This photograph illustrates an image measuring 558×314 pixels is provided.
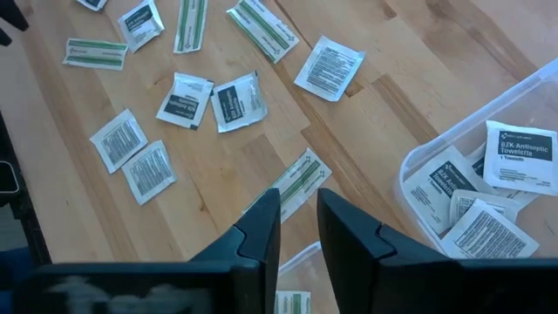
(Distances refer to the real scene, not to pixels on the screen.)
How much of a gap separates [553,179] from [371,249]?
0.792ft

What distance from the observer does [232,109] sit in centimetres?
29.4

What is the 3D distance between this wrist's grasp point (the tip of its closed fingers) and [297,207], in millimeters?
159

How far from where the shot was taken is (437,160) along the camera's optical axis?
9.32 inches

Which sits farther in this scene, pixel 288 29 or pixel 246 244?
pixel 288 29

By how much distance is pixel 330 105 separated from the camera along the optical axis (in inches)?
10.84

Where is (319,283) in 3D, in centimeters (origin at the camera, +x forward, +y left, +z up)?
(24.7, -3.7, -11.2)

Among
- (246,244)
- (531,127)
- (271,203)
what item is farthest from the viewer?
(531,127)

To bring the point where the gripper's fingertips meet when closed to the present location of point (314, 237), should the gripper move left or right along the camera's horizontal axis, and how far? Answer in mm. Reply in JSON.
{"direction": "right", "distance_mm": 23}

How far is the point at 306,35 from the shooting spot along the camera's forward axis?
29.3cm

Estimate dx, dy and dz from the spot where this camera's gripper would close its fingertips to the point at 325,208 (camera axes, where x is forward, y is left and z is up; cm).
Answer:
(-1.7, -0.5, 0.1)

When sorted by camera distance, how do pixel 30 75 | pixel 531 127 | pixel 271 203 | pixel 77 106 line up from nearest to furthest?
pixel 271 203, pixel 531 127, pixel 77 106, pixel 30 75

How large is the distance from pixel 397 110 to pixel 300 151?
0.097m

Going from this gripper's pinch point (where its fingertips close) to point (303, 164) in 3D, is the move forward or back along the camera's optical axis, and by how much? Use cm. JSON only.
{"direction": "forward", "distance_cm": 16.1}

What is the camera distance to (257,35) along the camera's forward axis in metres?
0.304

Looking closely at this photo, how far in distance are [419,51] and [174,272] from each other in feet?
0.974

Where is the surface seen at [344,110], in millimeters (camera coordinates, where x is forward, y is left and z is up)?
(271, -64, 42)

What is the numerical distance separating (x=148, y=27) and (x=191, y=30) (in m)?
0.058

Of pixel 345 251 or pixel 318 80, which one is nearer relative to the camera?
pixel 345 251

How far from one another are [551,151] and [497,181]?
0.046m

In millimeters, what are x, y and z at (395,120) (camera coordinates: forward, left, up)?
(260, -108, 31)

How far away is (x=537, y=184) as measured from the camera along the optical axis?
215 millimetres

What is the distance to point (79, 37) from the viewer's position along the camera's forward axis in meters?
0.358

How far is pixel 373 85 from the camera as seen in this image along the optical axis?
27.0 centimetres

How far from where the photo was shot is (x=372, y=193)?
253 mm

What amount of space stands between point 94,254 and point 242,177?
0.597 ft

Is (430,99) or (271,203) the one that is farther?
(430,99)
